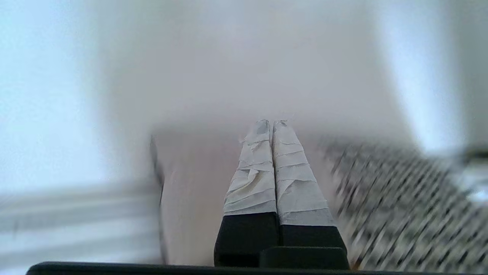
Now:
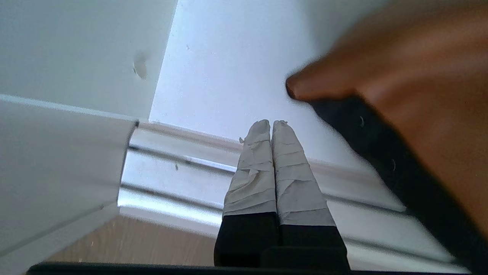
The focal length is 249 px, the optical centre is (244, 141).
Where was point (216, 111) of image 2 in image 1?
[42, 180]
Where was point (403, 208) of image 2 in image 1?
hidden
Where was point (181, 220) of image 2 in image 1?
out of view
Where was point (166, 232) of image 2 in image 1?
out of view
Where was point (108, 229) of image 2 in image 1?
out of view
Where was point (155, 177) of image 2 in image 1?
out of view
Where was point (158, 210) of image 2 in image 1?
out of view
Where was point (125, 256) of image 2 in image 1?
out of view
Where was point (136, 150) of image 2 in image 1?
out of view
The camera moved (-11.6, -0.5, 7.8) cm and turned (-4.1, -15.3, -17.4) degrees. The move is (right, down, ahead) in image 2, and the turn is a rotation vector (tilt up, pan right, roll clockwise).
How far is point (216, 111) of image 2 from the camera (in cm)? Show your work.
In image 1: (42, 180)
Lens distortion: small
Without the rotation = (42, 180) rotated by (4.1, 15.3, 17.4) degrees = (134, 114)
Shift in x = 134 - 216 = -82 px
Pixels from centre = 134 - 244 = -110 px
Depth = (focal length * move right - pixels from centre * move ahead) / shift = (249 * (-11.6) - (-110) * 7.8) / (-82) = (-2888.4 - (-858)) / (-82) = -2030.4 / (-82) = 24.8 cm
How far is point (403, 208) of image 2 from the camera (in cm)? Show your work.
In image 1: hidden, so can't triangulate
Depth by eye ~ 24.6 cm
